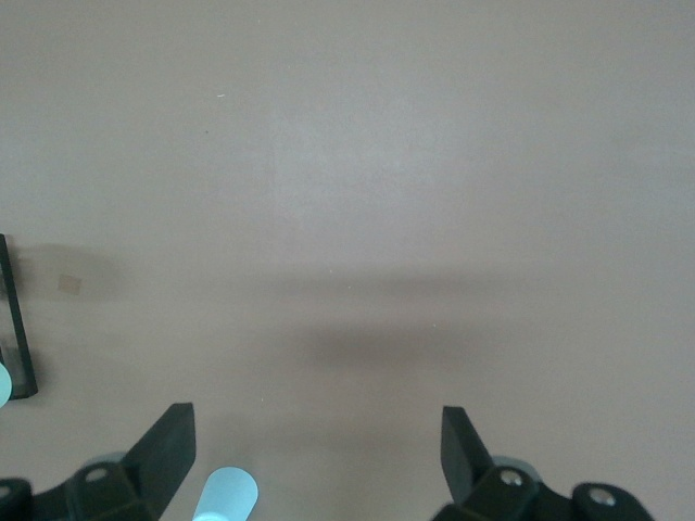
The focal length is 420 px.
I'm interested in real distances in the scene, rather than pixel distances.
Input: What is the distance between the point at (634,218) and the point at (169,129), measured point to point? No need to be exact.
Output: 24 inches
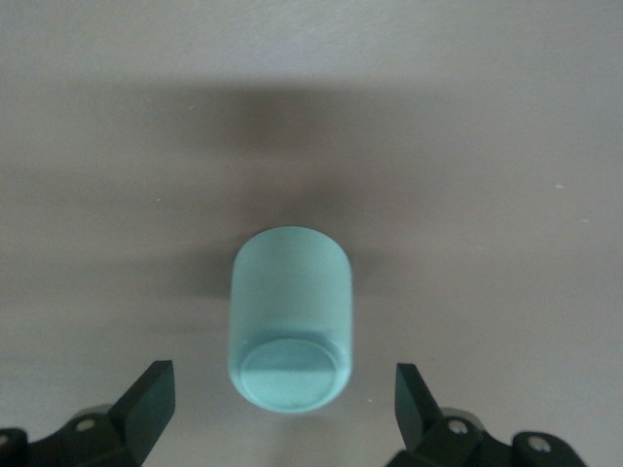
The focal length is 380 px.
Input: What is the distance between the point at (504,39) and the point at (322,44), measured point to point? No need to be exact.
Output: 4 inches
